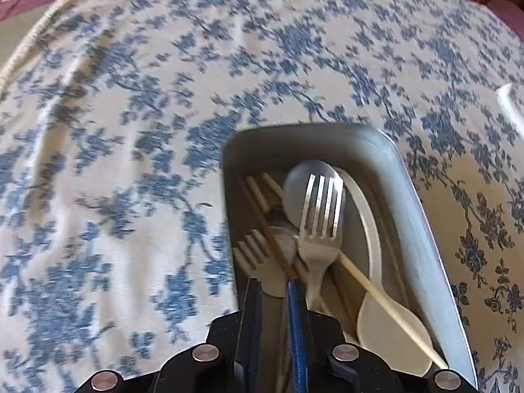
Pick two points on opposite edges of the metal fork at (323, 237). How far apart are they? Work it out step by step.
Physical span ≈ 2.8 cm
Edges: (300, 235), (341, 239)
Apparent span = √((341 - 300)² + (239 - 235)²) = 41 px
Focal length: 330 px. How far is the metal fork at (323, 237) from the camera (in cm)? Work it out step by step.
Depth = focal length · physical span / apparent span = 330 · 2.8 / 41 = 22.5 cm
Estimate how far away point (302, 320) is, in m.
0.09
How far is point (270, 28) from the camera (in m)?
0.39
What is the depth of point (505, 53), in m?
0.46
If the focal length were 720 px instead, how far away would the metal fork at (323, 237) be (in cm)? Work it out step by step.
Depth = focal length · physical span / apparent span = 720 · 2.8 / 41 = 49.2 cm
